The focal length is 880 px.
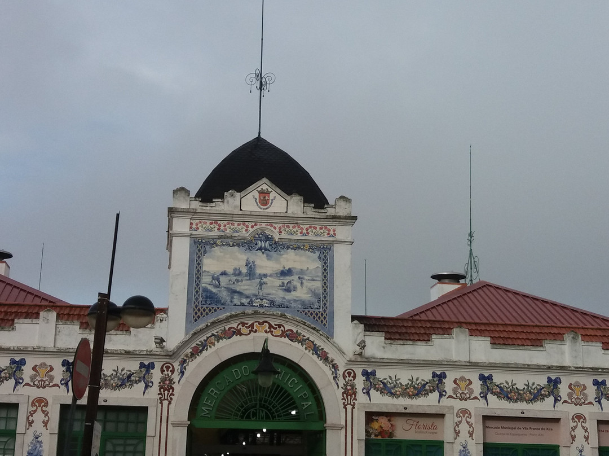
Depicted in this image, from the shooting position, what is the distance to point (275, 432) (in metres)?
21.6

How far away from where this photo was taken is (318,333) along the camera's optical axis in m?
19.7

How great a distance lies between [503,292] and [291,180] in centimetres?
849

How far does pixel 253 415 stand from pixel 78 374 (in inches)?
369

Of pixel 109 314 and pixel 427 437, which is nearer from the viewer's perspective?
pixel 109 314

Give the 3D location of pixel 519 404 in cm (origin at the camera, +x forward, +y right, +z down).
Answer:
(1986, 486, 400)

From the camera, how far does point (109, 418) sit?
19062mm

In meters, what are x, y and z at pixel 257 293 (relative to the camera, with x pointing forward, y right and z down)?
(19.81, -1.06, 1.48)

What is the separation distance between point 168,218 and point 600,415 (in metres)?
10.9

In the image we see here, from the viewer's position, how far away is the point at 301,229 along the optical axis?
66.6 ft

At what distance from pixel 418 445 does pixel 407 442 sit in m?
0.24

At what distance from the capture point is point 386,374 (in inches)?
779

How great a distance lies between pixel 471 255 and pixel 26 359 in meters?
18.0

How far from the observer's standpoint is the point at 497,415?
1977 cm

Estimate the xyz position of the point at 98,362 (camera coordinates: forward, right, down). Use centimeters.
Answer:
(1167, -274, 178)

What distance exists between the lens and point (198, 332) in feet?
63.3

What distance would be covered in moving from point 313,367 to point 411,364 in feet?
7.32

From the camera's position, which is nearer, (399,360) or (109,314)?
(109,314)

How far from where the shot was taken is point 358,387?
19625 mm

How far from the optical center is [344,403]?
19.5 meters

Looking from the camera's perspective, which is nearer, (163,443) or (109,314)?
(109,314)
